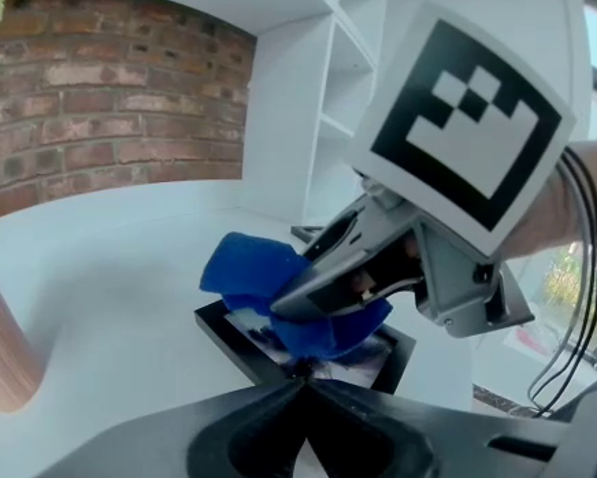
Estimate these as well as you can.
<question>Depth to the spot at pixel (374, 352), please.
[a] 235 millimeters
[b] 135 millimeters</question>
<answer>[b]</answer>
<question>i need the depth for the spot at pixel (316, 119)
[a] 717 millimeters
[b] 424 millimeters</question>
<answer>[b]</answer>
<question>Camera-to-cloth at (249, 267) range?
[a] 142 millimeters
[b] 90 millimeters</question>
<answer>[a]</answer>
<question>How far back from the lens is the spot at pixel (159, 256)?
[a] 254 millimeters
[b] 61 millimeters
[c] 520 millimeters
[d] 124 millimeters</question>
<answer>[a]</answer>
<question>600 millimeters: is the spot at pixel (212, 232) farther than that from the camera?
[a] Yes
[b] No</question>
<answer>[b]</answer>
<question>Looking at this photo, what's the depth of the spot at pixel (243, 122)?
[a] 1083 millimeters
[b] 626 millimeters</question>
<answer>[b]</answer>
